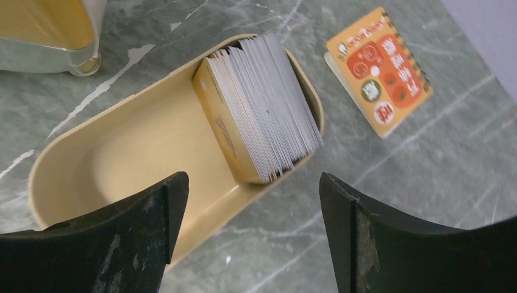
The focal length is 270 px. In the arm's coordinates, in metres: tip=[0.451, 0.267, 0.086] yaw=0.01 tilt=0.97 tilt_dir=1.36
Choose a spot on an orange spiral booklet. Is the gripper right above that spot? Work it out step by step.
Orange spiral booklet: at (369, 56)
Going straight down, the gripper lands at: (234, 174)
Error right in the picture ~ 0.131 m
Error up in the picture ~ 0.111 m
Picture right, in the arm's axes = (cos(yaw), sin(yaw)) = (cos(0.01), sin(0.01)) = (1.000, 0.010)
Picture up, in the arm's axes = (-sin(yaw), cos(yaw)) = (-0.010, 1.000)
Move = error right * picture right + error up * picture up = 0.131 * (1.000, 0.010) + 0.111 * (-0.010, 1.000) = (0.130, 0.112) m
Goal = tip + move = (0.451, 0.267) + (0.130, 0.112) = (0.581, 0.379) m
Distance to move = sqrt(0.130**2 + 0.112**2) = 0.172 m
Lined up (within 0.02 m)? 0.172 >= 0.02, so no
